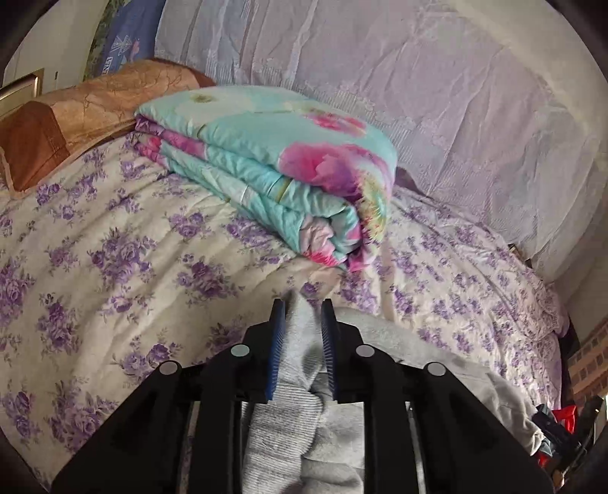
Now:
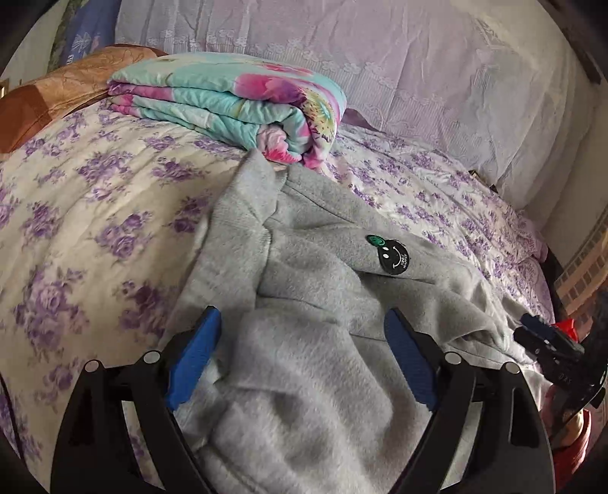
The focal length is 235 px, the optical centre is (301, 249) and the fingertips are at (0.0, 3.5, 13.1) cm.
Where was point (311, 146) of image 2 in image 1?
[359, 248]
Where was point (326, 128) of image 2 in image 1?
[380, 232]
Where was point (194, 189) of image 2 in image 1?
[226, 314]
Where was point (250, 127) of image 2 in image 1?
[293, 217]
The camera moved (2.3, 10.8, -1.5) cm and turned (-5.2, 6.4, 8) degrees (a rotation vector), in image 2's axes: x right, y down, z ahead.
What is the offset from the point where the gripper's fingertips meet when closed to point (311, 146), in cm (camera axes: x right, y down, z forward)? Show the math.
In image 1: (359, 248)
Lens distortion: too large to triangulate
Depth by eye ≈ 30.4 cm
Right of the camera ≈ 1.4 cm
Down from the camera ≈ -14.3 cm
From the fingertips = (right, down, depth) − fingertips = (1.4, -14.3, 30.4) − (0.0, 3.5, 13.1) = (1.4, -17.8, 17.3) cm
Between the fingers? no
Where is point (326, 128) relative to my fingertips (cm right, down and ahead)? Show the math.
In image 1: (380, 232)
Lens distortion: too large to triangulate
Depth by eye ≈ 28.7 cm
Right of the camera ≈ 3.4 cm
Down from the camera ≈ -16.4 cm
From the fingertips = (right, down, depth) − fingertips = (3.4, -16.4, 28.7) − (0.0, 3.5, 13.1) = (3.4, -19.9, 15.6) cm
Between the fingers? no
